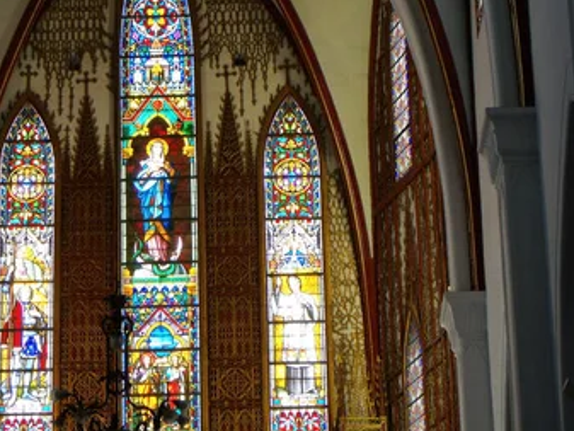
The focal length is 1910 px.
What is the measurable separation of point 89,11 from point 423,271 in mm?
5922

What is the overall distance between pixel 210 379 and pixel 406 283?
2700 millimetres

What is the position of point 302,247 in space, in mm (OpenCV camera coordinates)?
(186, 393, 23155)

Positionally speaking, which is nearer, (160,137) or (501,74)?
(501,74)

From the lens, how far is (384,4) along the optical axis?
74.9 ft

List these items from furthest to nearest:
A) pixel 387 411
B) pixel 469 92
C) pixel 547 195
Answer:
1. pixel 387 411
2. pixel 469 92
3. pixel 547 195

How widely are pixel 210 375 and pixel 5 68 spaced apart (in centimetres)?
456

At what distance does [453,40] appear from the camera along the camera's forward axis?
18.8 meters

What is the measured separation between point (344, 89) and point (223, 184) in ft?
6.19

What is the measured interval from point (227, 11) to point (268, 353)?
4.47 meters

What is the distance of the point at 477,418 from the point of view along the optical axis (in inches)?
708

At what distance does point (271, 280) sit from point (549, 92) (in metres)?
9.97

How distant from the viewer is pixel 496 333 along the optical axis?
698 inches

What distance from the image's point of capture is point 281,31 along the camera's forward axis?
23933 millimetres

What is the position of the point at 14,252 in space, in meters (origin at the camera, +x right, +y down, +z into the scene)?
(-3.30, 0.45, 22.99)

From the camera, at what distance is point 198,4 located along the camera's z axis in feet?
78.9

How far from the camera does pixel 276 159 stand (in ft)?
77.2

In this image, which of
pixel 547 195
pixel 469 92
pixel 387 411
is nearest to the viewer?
pixel 547 195

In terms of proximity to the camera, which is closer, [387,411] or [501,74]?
[501,74]

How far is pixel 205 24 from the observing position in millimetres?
24030

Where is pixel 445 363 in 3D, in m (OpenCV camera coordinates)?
(1.64, 1.54, 19.87)

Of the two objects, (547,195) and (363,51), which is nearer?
(547,195)

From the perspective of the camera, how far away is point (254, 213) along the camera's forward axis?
2326 cm
